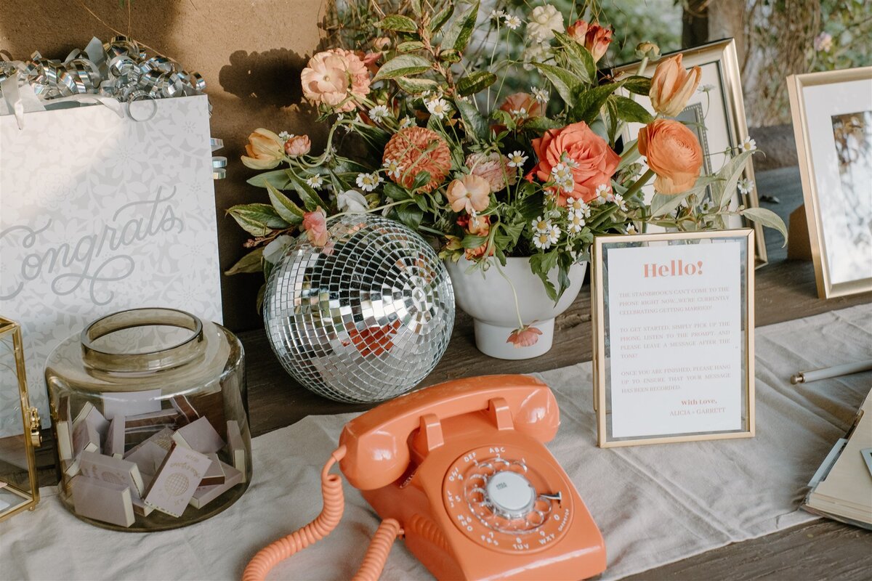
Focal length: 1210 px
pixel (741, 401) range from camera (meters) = 1.29
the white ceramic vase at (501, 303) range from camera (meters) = 1.41
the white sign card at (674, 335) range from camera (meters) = 1.28
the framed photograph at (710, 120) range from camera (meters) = 1.65
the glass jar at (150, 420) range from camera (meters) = 1.17
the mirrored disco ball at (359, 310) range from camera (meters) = 1.30
